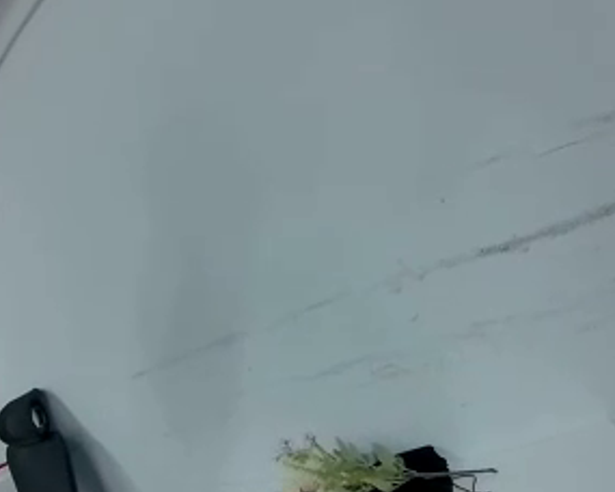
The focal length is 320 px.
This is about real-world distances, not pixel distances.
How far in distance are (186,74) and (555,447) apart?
2.853 feet

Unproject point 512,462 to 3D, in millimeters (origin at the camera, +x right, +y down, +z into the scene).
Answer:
(318, 301, 370)

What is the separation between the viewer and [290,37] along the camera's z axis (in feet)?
1.67

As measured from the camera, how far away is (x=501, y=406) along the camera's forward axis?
413 mm

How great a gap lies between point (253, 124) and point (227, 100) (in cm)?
7.0

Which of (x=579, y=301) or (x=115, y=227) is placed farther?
(x=115, y=227)

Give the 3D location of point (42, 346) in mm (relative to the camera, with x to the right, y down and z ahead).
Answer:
(-832, 266, 800)

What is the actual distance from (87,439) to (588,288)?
1.27 meters

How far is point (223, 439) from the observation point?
0.58 m

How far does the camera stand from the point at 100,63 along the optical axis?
0.65m

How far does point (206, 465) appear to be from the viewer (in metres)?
0.60

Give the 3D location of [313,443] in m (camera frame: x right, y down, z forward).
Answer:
(0.014, 0.310, 0.451)

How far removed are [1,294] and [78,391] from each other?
509 millimetres

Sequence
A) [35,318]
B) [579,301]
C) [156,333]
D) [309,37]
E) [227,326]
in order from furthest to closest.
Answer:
1. [35,318]
2. [156,333]
3. [227,326]
4. [309,37]
5. [579,301]

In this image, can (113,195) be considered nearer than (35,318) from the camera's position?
Yes

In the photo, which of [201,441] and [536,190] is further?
[201,441]

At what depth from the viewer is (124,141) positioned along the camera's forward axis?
628 mm

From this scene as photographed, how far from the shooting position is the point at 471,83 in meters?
0.43

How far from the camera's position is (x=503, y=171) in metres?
0.42

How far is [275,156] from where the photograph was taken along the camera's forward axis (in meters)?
0.53

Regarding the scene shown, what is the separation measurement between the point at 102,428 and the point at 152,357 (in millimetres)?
378

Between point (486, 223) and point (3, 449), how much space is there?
82.38 inches

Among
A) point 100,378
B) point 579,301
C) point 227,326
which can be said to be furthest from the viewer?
point 100,378
